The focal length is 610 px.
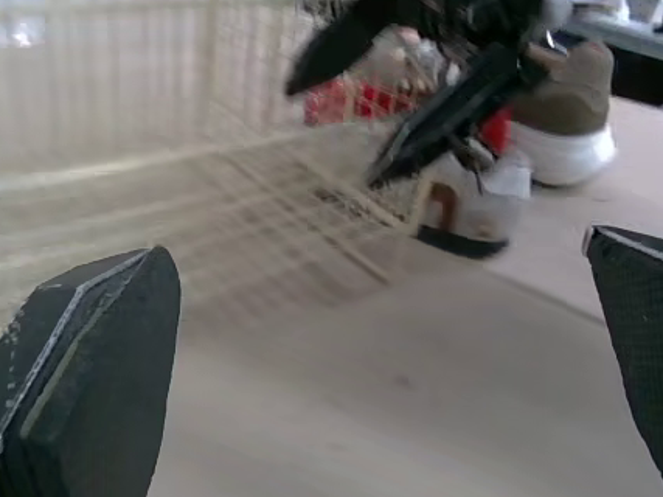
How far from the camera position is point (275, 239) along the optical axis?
1.188ft

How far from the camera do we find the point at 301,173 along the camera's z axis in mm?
416

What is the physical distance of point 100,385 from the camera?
6.7 centimetres

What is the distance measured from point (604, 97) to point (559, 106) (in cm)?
4.1

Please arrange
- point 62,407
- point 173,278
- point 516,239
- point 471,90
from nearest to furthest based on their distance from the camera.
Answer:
point 62,407 < point 173,278 < point 471,90 < point 516,239

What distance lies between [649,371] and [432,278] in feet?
0.911

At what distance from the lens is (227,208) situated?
0.377m

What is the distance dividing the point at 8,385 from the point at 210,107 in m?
0.406

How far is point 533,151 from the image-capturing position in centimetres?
48.0

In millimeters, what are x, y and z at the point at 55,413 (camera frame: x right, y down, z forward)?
(-27, 16, 59)

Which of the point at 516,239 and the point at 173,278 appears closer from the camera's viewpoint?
the point at 173,278

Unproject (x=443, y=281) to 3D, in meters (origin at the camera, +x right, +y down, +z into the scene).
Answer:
(0.065, 0.019, 0.360)

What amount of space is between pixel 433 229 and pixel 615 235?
0.973ft

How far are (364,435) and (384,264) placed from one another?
0.421 ft

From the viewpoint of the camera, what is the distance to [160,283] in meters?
0.091

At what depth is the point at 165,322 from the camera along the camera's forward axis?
0.092 meters

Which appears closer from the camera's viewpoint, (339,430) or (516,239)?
(339,430)

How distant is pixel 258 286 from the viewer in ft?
1.075

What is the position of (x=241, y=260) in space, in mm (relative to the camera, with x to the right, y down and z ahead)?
(-49, 6, 341)

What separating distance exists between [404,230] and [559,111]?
179 mm

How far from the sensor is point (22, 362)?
0.208ft

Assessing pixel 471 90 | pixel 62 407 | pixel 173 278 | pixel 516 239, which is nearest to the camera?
pixel 62 407
